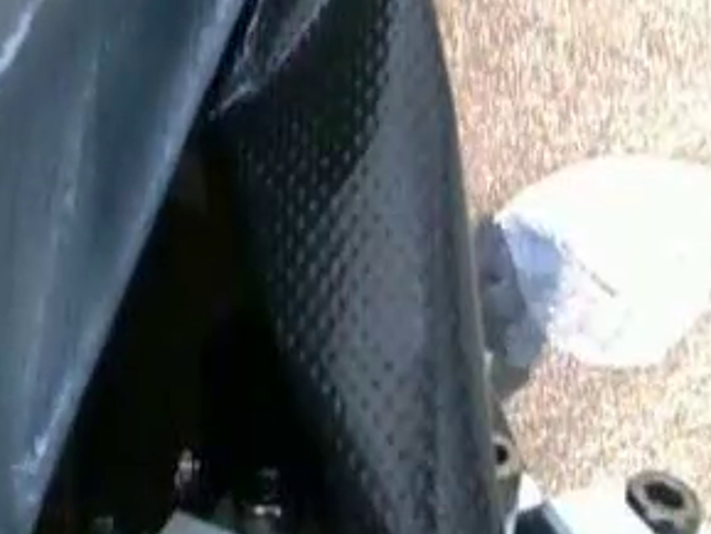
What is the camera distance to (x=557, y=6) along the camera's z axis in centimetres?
37.5

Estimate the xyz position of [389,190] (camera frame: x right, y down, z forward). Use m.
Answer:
(0.003, -0.006, 0.090)

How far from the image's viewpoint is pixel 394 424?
0.087 metres

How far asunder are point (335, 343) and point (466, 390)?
15 mm

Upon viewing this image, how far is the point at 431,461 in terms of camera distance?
8.7 cm

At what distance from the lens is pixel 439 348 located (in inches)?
3.54

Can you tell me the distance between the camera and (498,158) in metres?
0.375

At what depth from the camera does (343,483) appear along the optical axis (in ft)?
0.285

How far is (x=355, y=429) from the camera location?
0.086 meters

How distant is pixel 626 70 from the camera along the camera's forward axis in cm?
36.3

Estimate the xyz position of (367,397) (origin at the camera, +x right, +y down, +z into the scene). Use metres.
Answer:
(0.001, 0.010, 0.087)

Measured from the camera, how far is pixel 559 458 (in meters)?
0.346

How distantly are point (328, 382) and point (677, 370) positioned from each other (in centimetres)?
28.2

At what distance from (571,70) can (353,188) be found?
0.989ft

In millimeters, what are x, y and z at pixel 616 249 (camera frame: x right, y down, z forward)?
(106, -5, 354)
